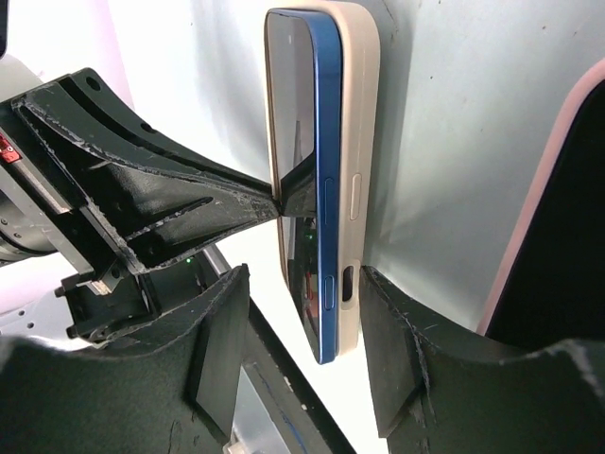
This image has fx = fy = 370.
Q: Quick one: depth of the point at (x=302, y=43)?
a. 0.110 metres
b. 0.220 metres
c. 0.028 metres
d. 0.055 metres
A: a
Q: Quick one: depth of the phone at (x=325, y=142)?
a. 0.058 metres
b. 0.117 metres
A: b
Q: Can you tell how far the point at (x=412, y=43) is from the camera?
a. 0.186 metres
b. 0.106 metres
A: b
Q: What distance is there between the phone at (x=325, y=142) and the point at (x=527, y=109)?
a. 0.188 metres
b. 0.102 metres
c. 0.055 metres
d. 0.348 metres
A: c
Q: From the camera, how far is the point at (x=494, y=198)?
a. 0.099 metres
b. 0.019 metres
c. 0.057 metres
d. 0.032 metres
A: a
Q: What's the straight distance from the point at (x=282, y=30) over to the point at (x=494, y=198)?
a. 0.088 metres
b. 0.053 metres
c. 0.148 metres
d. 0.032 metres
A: a
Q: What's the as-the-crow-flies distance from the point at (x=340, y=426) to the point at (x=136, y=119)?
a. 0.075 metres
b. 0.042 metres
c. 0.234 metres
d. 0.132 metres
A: c
